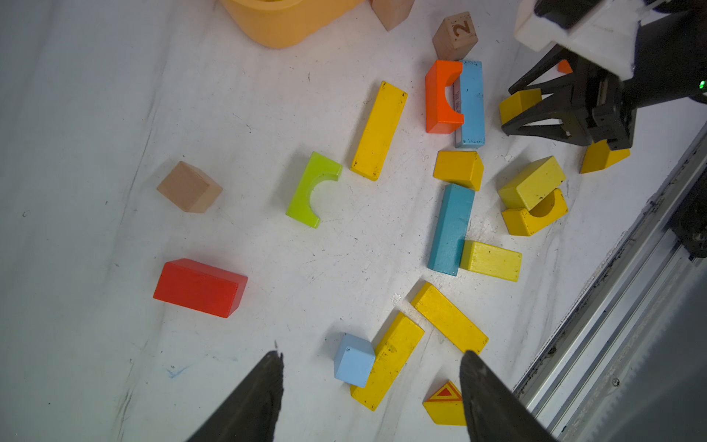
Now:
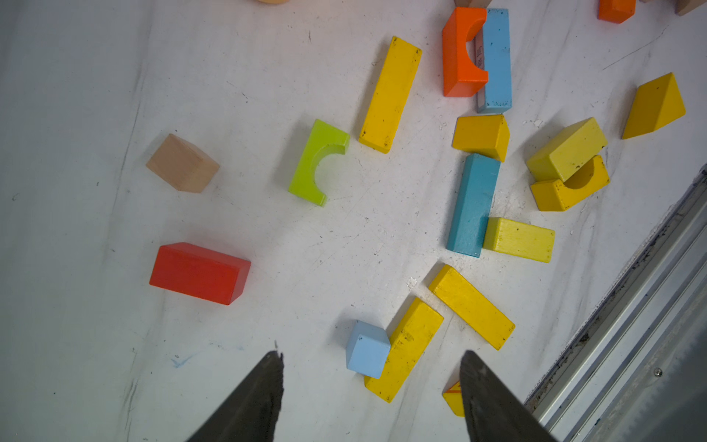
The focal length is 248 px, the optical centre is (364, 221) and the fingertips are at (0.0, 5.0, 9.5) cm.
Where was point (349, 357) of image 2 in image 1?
[337, 367]
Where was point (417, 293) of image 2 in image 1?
[400, 307]
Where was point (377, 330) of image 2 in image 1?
[363, 342]
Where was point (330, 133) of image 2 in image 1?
[326, 163]
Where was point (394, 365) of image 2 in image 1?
[378, 376]
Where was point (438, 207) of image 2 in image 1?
[421, 230]
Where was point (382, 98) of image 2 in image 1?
[372, 133]
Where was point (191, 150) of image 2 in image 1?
[199, 176]
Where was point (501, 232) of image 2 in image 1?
[475, 254]
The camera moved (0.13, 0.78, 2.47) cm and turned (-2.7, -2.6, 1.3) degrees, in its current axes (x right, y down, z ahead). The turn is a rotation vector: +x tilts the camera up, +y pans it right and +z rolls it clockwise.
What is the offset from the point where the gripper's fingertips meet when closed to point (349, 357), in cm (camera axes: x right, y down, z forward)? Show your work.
Match in image 1: (337, 367)
Lens distortion: small
With the camera's turn undone = (337, 367) rotated by (2.7, 2.6, -1.3) degrees = (352, 352)
Parallax in y = 352 − 357 = -5 px, too small to triangulate
Estimated depth ≈ 21.1 cm
Right of the camera ≈ -1.3 cm
Down from the camera ≈ 10.8 cm
From the fingertips = (right, down, depth) − fingertips = (-1.3, 10.8, 21.1) − (0.0, 5.0, 9.5) = (-1.3, 5.8, 11.6) cm
Between the fingers? no
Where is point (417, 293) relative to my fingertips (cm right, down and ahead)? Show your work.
Match in image 1: (400, 307)
Lens distortion: small
With the camera's turn undone = (400, 307) rotated by (2.7, 2.6, -1.3) degrees = (413, 294)
Parallax in x = 413 − 417 = -4 px, too small to triangulate
Estimated depth ≈ 24.6 cm
Right of the camera ≈ 5.2 cm
Down from the camera ≈ 6.6 cm
From the fingertips = (right, down, depth) − fingertips = (5.2, 6.6, 24.6) − (0.0, 5.0, 9.5) = (5.2, 1.6, 15.1) cm
Between the fingers? no
